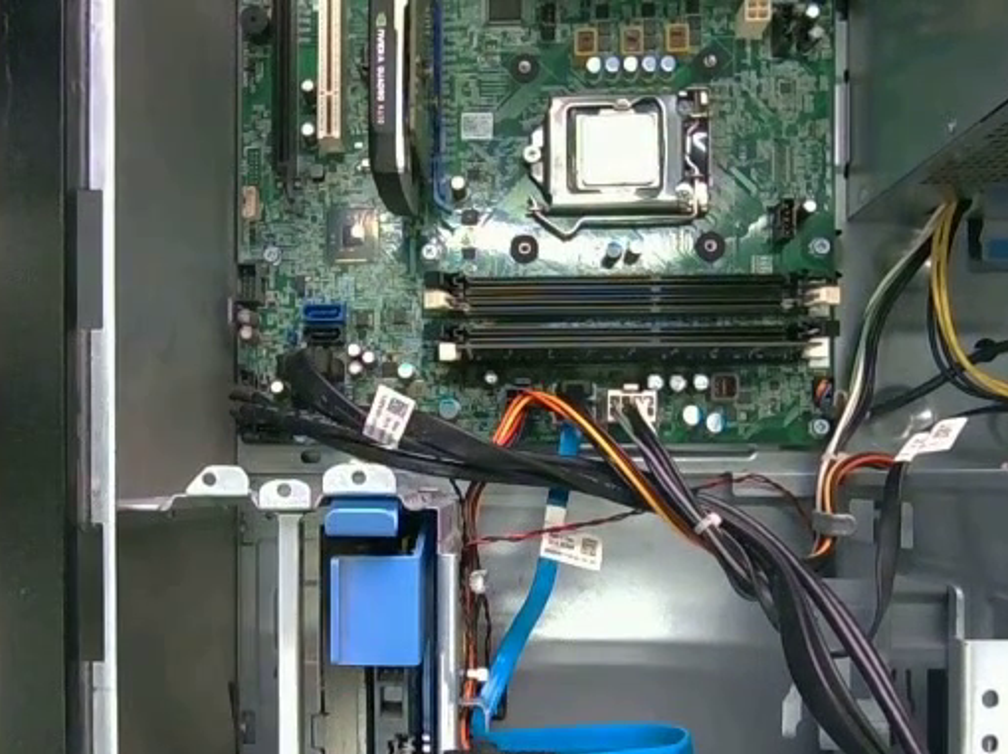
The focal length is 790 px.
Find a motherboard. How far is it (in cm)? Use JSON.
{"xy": [504, 196], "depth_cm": 32.7}
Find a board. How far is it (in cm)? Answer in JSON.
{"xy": [319, 238], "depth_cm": 33.2}
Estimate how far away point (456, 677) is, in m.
0.200
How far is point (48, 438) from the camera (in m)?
0.175
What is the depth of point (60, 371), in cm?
17.5
